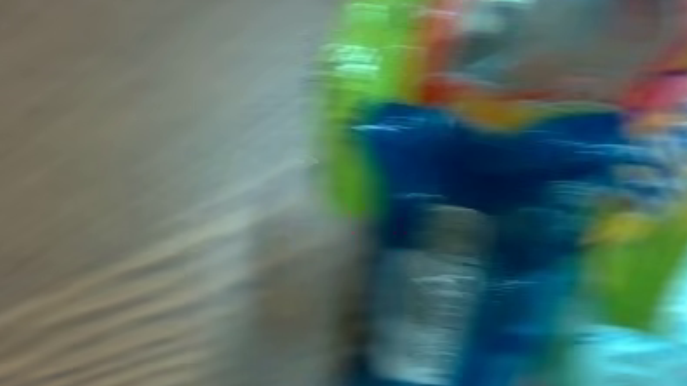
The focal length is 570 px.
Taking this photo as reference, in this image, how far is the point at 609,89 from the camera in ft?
0.610

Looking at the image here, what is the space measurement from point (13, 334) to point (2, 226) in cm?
4.2

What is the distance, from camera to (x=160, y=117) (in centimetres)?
19.6

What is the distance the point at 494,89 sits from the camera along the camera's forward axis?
7.37 inches

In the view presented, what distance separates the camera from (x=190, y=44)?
0.636 feet

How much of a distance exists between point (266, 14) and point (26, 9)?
8.8 cm

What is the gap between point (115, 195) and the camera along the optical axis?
19.8 centimetres

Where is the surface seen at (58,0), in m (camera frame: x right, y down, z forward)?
(-0.101, -0.068, 0.195)

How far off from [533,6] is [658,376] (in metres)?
0.116

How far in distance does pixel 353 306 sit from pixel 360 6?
101 millimetres

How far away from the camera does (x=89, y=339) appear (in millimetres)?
201

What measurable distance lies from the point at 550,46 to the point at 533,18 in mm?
10

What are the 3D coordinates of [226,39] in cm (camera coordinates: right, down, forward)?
(-4.0, -5.2, 19.3)

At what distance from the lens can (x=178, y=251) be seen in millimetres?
198

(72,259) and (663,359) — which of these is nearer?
(663,359)

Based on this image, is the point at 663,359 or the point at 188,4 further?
the point at 188,4

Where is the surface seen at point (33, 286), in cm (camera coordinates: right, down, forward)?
(-11.7, 3.5, 20.1)

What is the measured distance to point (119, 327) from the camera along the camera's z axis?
20.1cm

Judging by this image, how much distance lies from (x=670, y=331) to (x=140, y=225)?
170mm

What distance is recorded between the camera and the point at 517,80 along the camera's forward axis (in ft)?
0.613
